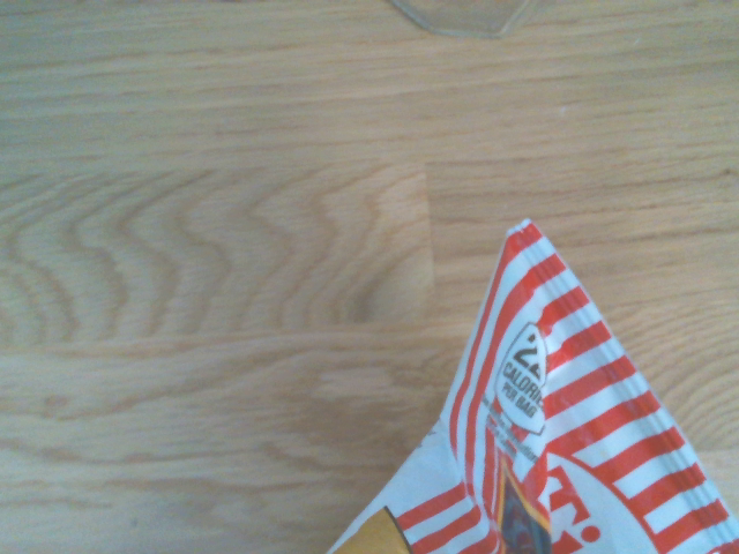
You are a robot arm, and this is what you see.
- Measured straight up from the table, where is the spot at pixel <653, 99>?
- roughly 0.0 inches
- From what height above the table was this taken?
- roughly 8.6 inches
